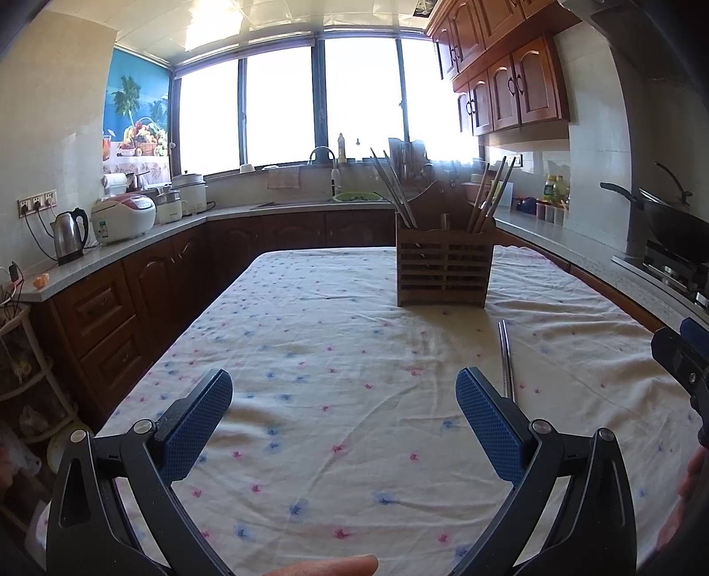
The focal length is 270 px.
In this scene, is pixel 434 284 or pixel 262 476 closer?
pixel 262 476

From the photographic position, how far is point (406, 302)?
0.403 meters

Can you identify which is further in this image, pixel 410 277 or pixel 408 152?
pixel 408 152

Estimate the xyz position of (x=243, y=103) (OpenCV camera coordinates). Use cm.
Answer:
(-80.0, -154.7, 176.1)

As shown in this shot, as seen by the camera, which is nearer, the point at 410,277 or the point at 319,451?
the point at 319,451

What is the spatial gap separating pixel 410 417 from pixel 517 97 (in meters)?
1.446

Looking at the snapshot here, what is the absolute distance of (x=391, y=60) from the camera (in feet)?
5.246

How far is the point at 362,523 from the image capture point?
0.123 m

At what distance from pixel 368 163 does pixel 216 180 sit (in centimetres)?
117.3

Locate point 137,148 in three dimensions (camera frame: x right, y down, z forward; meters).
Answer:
(-1.510, -1.058, 1.395)

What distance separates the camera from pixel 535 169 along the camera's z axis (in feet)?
3.926

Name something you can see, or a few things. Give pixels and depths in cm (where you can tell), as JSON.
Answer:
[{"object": "wooden slatted utensil holder", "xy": [443, 265], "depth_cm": 36.7}, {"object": "sink", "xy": [295, 203]}, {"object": "table", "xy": [309, 332], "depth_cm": 33.8}, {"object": "wok", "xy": [673, 217]}, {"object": "kettle", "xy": [68, 234]}]

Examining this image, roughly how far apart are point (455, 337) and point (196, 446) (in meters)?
0.306

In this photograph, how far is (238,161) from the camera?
195.7cm

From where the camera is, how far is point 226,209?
172.3cm

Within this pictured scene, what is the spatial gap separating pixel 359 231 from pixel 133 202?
3.770ft

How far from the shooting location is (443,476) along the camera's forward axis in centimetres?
14.9

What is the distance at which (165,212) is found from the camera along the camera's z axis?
52.48 inches
